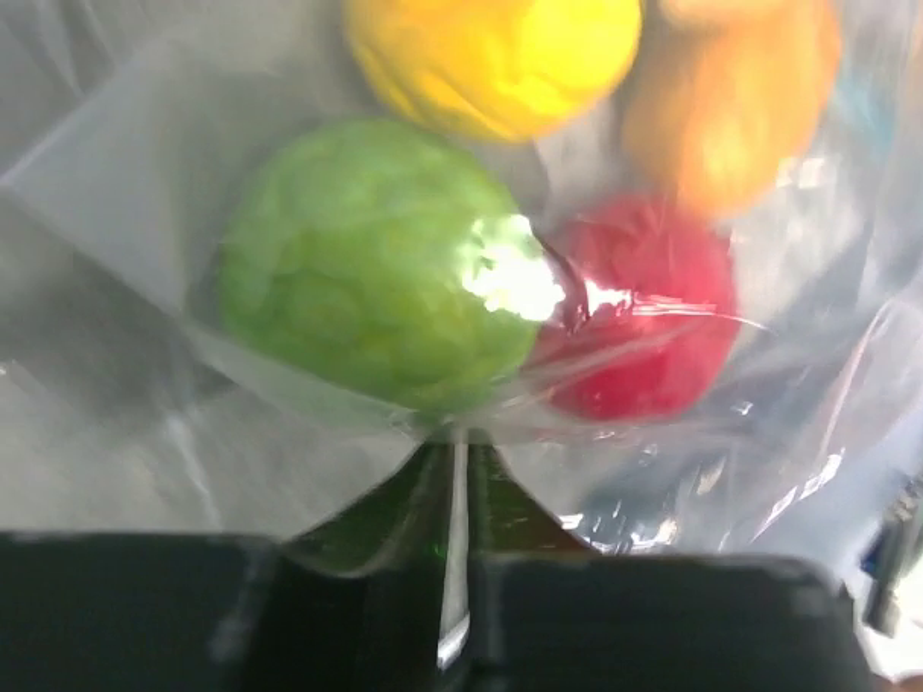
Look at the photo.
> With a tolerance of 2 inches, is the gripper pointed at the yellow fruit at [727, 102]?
Nope
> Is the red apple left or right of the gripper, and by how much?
Right: 2.0 inches
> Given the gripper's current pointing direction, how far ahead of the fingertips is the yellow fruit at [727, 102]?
3.9 inches
